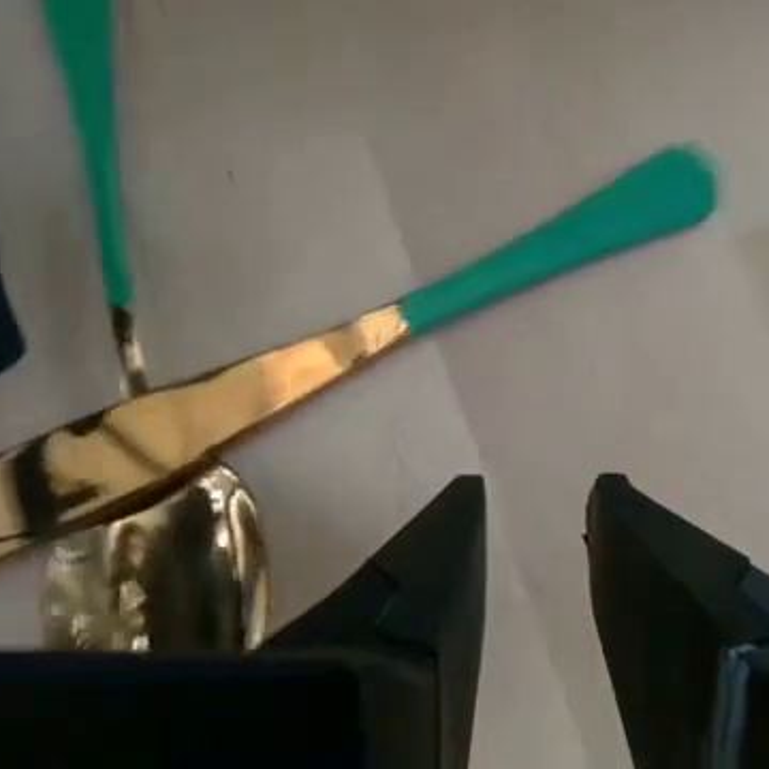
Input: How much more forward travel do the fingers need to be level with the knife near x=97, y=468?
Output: 3.1 centimetres
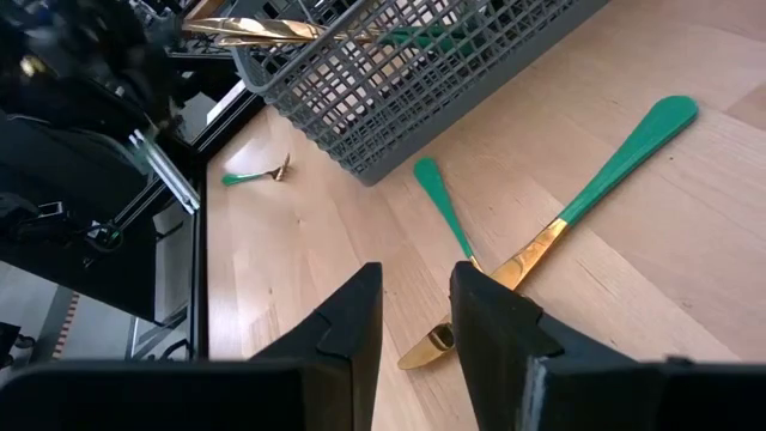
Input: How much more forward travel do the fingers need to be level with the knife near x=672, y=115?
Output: 13.6 centimetres
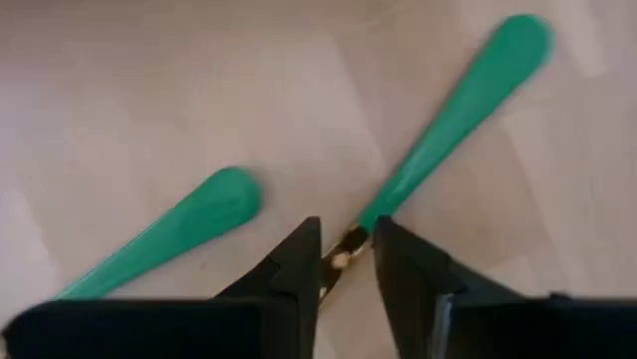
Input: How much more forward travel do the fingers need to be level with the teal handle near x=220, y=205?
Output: 2.1 centimetres
